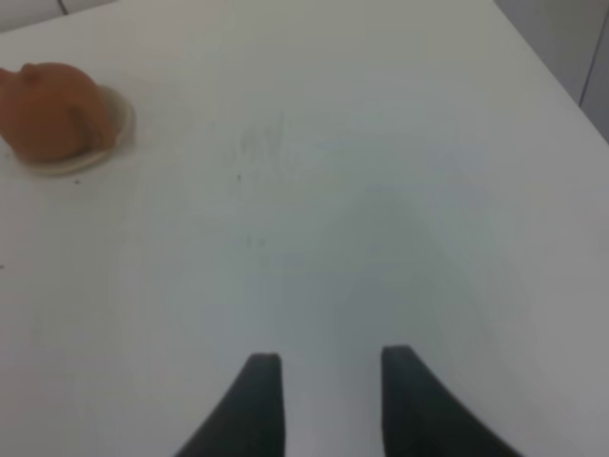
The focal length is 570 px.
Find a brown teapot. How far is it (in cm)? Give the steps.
Position in the image: (55, 119)
Edges: (58, 64), (58, 161)
Span in pixels = 161 - 64 = 97 px
Actual span ≈ 8.2 cm
Distance = focal length * actual span / span in pixels = 570 * 8.2 / 97 = 48.2 cm
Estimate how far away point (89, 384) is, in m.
0.386
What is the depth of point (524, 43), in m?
0.524
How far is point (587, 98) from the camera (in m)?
1.224
